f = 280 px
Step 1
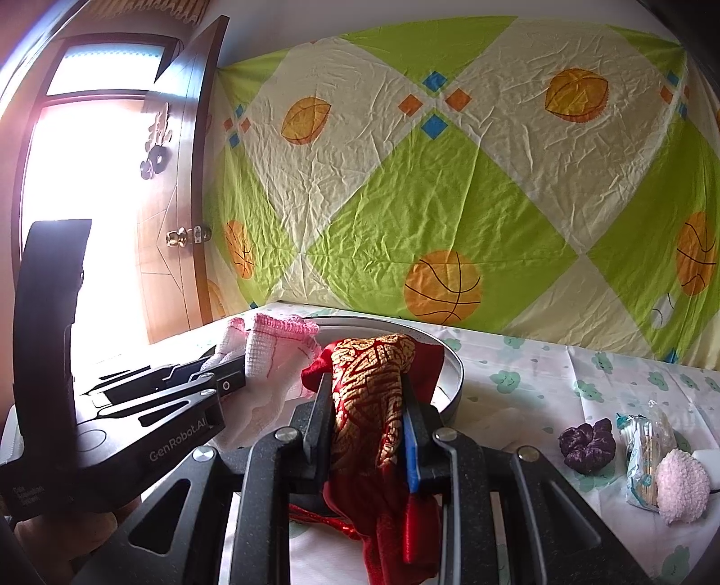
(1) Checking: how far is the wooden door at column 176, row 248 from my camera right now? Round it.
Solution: 31 inches
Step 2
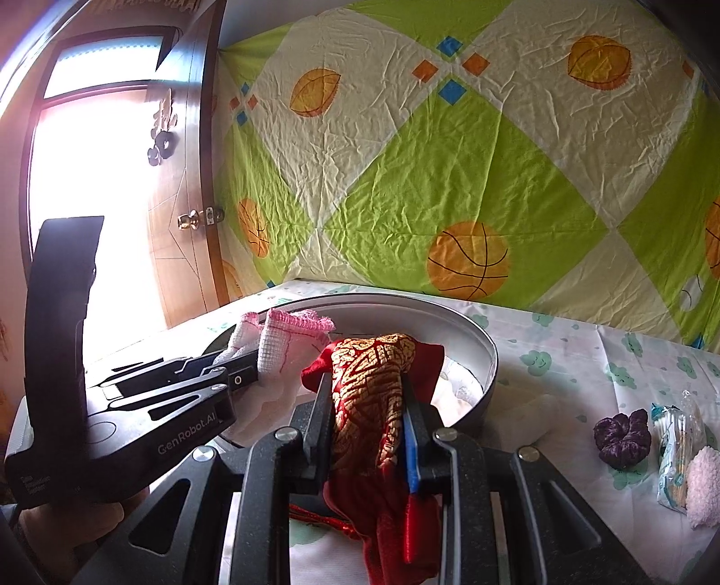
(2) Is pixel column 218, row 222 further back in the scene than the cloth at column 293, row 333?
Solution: Yes
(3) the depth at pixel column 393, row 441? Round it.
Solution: 3 inches
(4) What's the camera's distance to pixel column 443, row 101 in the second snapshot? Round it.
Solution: 13 inches
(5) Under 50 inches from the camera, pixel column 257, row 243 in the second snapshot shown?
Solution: Yes
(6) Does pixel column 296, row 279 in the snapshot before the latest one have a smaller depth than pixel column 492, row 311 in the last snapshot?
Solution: No
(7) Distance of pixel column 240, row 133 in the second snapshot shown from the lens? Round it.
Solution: 23 inches
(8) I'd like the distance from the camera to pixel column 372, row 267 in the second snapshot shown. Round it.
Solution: 22 inches
